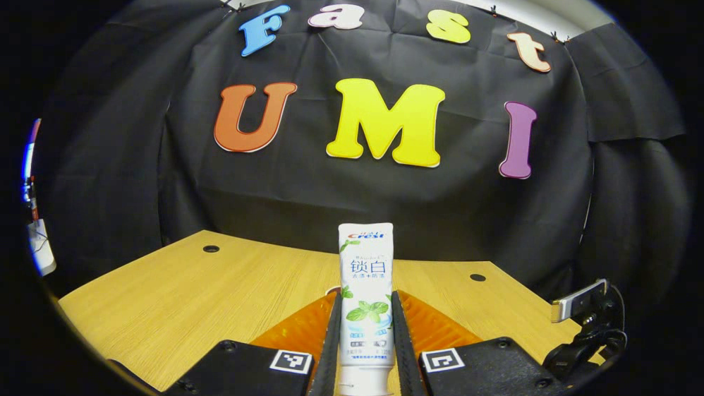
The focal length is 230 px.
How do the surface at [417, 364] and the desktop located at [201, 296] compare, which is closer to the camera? The surface at [417, 364]
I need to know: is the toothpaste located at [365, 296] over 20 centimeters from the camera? Nope
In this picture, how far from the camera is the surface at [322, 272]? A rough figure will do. 55 centimeters
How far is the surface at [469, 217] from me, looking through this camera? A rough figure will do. 64 centimeters
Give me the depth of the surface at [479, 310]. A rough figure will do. 39 centimeters
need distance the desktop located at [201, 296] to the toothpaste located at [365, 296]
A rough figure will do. 42 centimeters
